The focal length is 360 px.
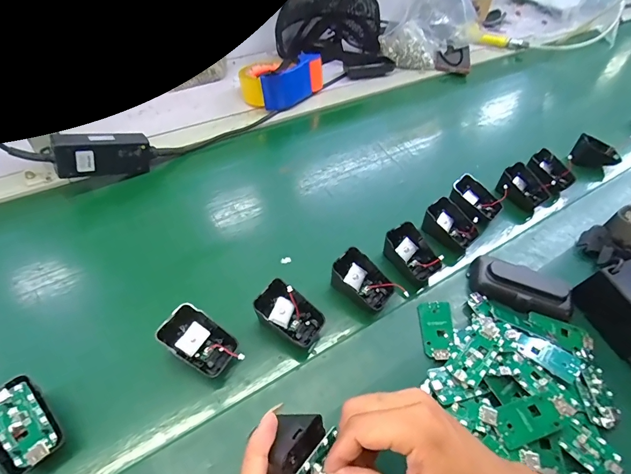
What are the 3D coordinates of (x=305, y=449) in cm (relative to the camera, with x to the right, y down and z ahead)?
(-0.7, 13.6, 22.8)

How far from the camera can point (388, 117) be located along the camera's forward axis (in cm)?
91.3

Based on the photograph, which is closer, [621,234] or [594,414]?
[594,414]

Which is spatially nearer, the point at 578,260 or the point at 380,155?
the point at 578,260

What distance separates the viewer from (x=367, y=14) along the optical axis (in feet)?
2.62

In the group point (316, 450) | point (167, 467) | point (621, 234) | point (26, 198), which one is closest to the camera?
point (316, 450)

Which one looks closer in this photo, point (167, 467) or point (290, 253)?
point (167, 467)

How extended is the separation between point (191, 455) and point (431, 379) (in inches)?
8.60

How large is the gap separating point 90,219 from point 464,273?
54.5 centimetres

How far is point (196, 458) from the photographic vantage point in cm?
28.7

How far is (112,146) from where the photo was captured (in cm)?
48.6

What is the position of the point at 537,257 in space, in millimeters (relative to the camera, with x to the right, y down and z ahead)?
(280, 26, 448)

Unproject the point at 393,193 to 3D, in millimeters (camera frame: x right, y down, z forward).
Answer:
(122, -68, 554)

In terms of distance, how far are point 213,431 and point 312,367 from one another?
3.97 inches

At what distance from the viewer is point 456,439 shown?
0.691 feet

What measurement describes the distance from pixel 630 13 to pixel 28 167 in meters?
1.98

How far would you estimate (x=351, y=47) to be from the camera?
2.835 ft

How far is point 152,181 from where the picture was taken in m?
0.59

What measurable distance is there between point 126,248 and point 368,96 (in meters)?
0.61

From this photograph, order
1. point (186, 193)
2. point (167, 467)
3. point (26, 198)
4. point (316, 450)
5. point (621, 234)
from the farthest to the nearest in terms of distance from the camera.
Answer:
point (186, 193)
point (26, 198)
point (621, 234)
point (167, 467)
point (316, 450)

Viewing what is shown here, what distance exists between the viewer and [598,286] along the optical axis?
1.239ft

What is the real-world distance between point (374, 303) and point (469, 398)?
127 millimetres

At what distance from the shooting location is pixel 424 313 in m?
0.38
